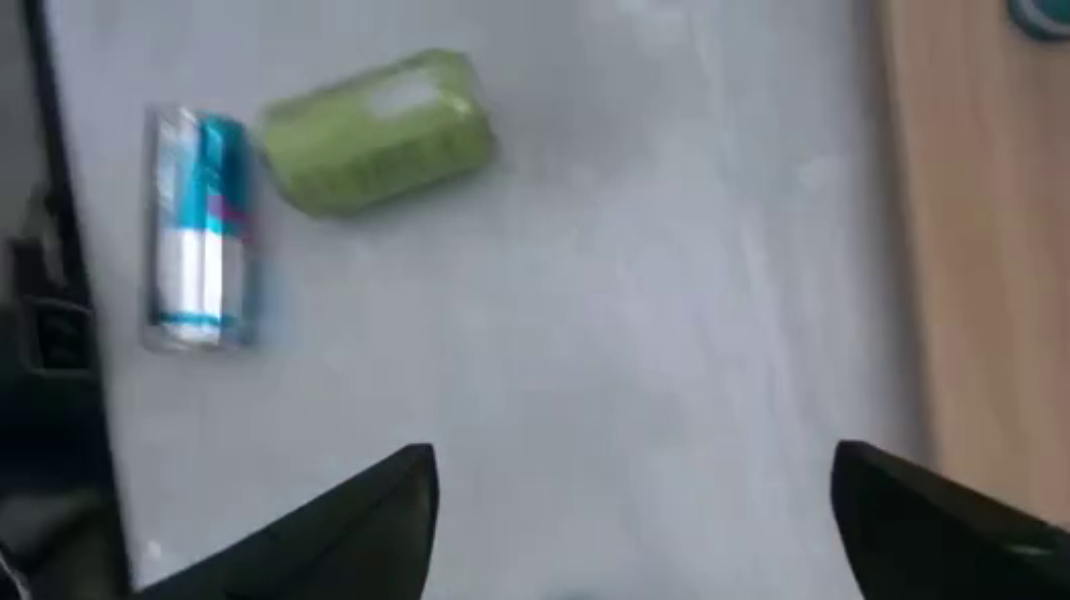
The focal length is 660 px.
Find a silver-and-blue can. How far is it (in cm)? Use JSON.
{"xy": [202, 257], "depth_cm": 36.9}
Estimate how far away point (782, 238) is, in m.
0.405
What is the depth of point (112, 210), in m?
0.420
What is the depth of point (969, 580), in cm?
8.0
